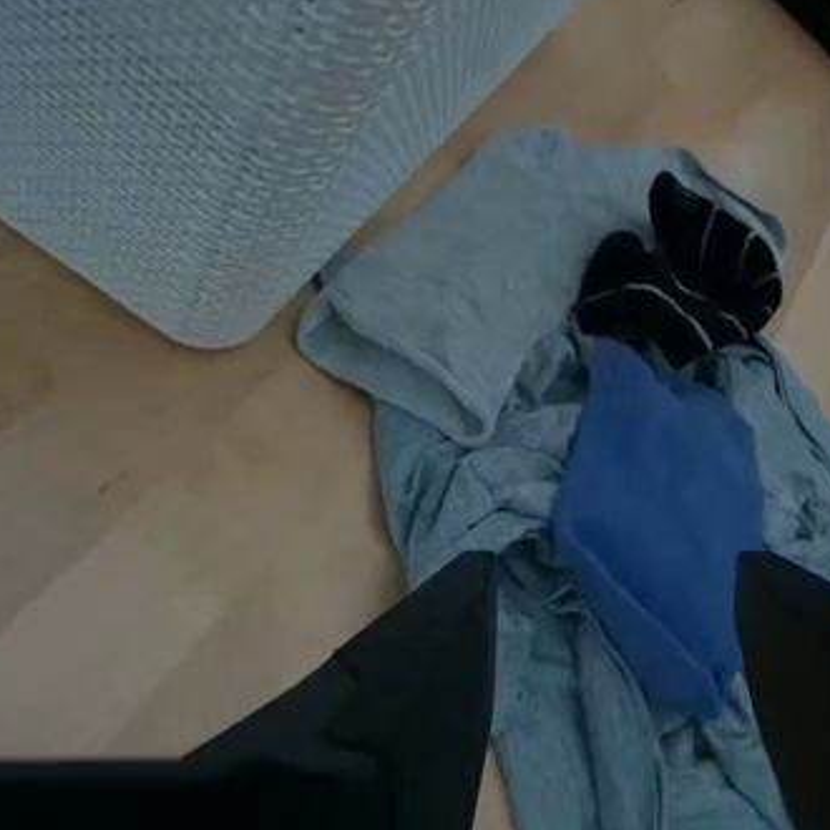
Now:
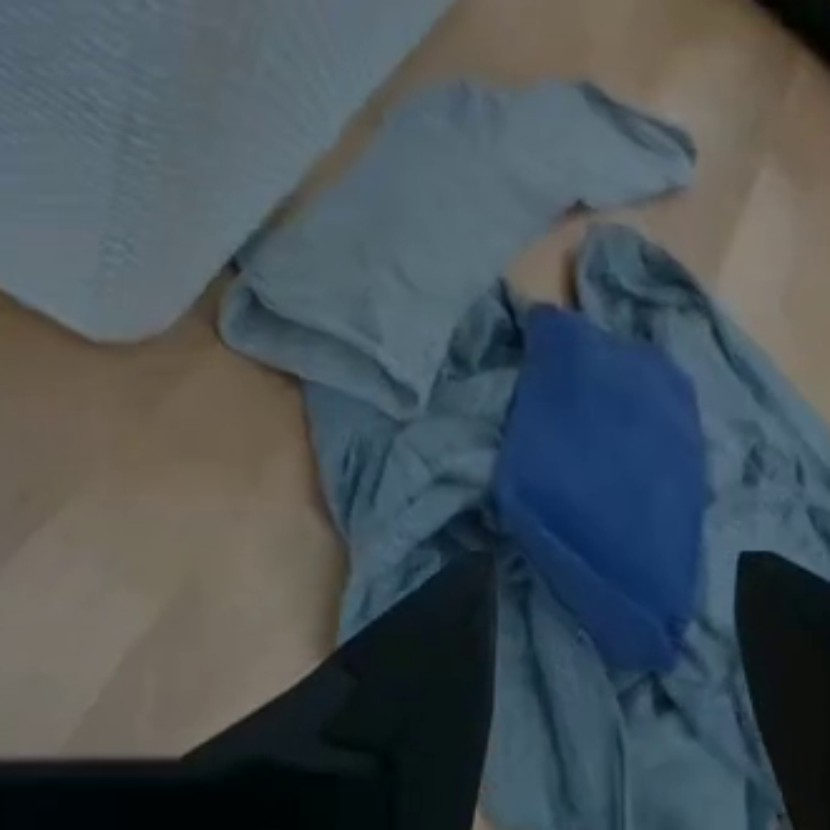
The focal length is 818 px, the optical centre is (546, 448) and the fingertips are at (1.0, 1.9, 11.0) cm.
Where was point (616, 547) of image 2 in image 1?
[668, 588]
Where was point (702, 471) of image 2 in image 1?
[756, 521]
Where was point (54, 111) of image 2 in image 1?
[182, 129]
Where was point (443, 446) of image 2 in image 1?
[506, 475]
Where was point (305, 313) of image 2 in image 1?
[383, 333]
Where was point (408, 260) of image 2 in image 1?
[483, 292]
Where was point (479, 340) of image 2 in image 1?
[545, 374]
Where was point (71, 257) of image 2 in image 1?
[171, 263]
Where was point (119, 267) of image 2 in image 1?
[218, 276]
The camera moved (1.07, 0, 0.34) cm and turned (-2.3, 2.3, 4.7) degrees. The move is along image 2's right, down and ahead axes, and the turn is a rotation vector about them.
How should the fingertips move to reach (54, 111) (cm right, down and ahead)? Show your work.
Same point in image 1: (182, 129)
Lens distortion: small
Corrected for the turn = (182, 129) rotated by (2.3, -2.3, -4.7) degrees = (108, 117)
Parallax in x = 108 - 54 = 54 px
Pixels from centre = 108 - 546 = -438 px
Depth = (focal length · move right - pixels from centre · move ahead) / parallax = (818 · 1.07 - (-438) · 0.34) / 54 = (875.26 - (-148.92)) / 54 = 1024.18 / 54 = 19.0 cm
Right of the camera ≈ -11.6 cm
Down from the camera ≈ -7.9 cm
From the fingertips = (right, down, depth) - fingertips = (-11.6, -7.9, 19.0) - (1.0, 1.9, 11.0) = (-12.6, -9.8, 8.0) cm
Between the fingers? no
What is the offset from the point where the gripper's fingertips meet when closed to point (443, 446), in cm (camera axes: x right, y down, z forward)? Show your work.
Same point in image 1: (506, 475)
Lens distortion: small
Corrected for the turn = (506, 475) rotated by (2.3, -2.3, -4.7) degrees = (474, 447)
Parallax in x = 474 - 443 = 31 px
Pixels from centre = 474 - 546 = -72 px
Depth = (focal length · move right - pixels from centre · move ahead) / parallax = (818 · 1.07 - (-72) · 0.34) / 31 = (875.26 - (-24.48)) / 31 = 899.74 / 31 = 29.0 cm
Right of the camera = (x - centre x) · depth / focal length = (443 - 546) · 29.0 / 818 = -3.7 cm
Down from the camera = (y - centre y) · depth / focal length = (446 - 448) · 29.0 / 818 = -0.1 cm
From the fingertips = (right, down, depth) - fingertips = (-3.7, -0.1, 29.0) - (1.0, 1.9, 11.0) = (-4.7, -2.0, 18.0) cm
Between the fingers? no
